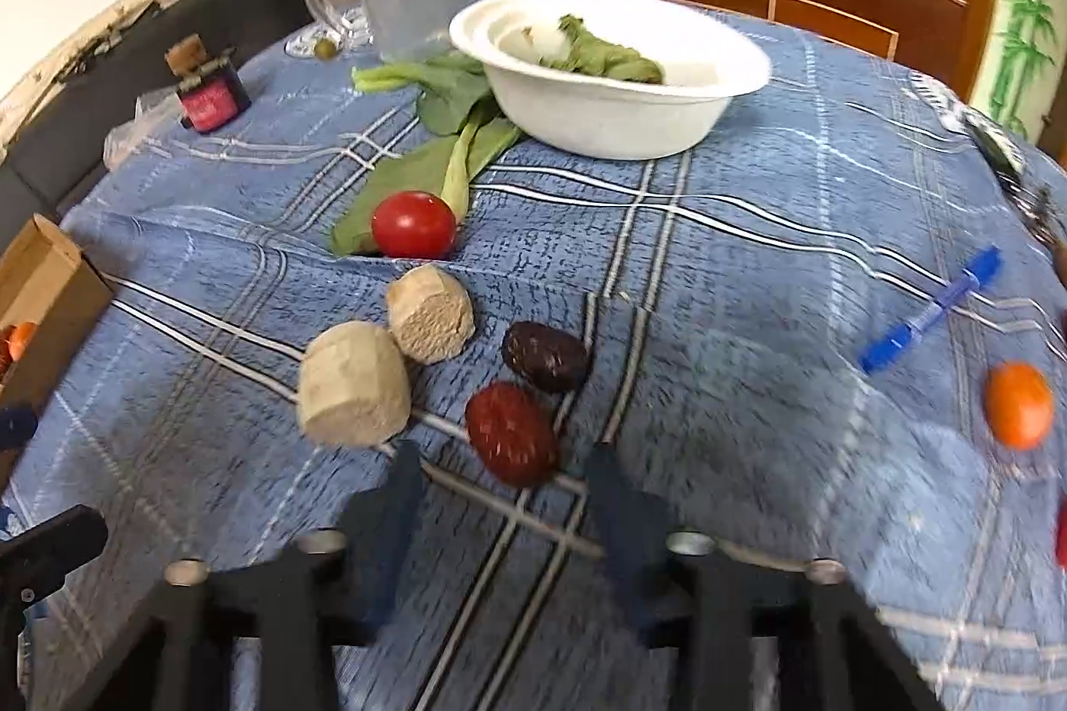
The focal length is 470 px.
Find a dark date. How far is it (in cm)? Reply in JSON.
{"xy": [539, 352], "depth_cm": 13.6}
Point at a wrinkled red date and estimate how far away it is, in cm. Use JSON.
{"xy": [514, 442], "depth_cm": 12.0}
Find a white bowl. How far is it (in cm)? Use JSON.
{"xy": [586, 115], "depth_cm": 17.4}
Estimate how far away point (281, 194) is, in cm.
22.7
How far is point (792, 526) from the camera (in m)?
0.104
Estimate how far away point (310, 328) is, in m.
0.173
